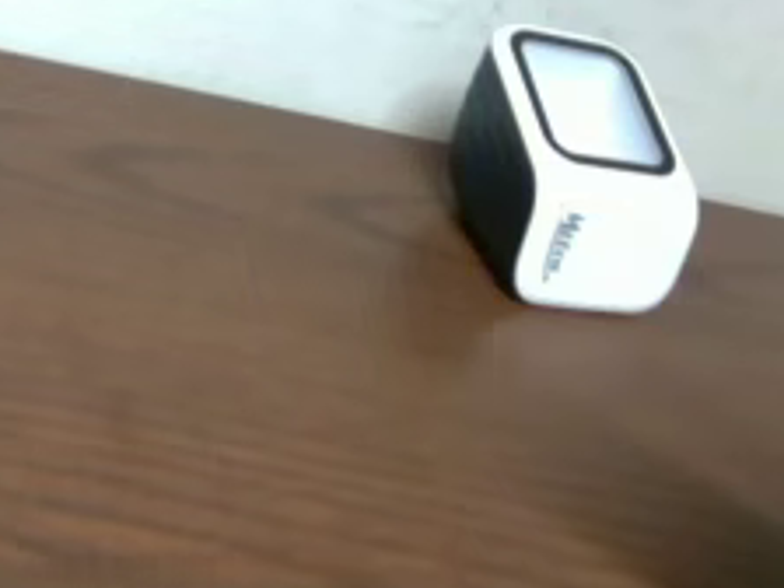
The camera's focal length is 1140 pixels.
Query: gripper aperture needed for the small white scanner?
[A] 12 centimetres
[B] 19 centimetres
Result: [A] 12 centimetres
